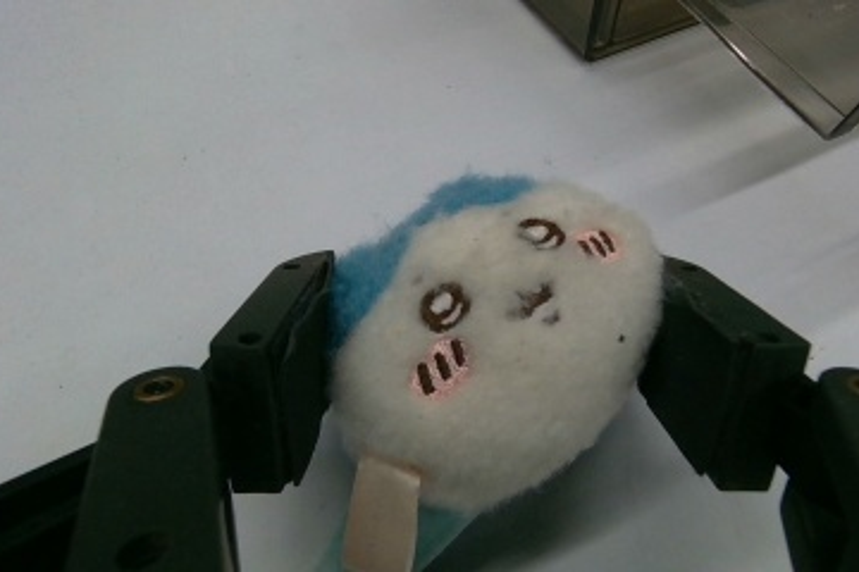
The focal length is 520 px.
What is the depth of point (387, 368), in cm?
7.8
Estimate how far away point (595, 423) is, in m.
0.079
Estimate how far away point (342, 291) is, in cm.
9.0
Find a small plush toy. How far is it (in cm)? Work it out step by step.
Location: (497, 303)
Endpoints: (332, 372), (638, 372)
Span in pixels = 638 - 332 = 306 px
Actual span: about 4.9 cm
Distance from the camera = focal length * actual span / span in pixels = 520 * 4.9 / 306 = 8.3 cm
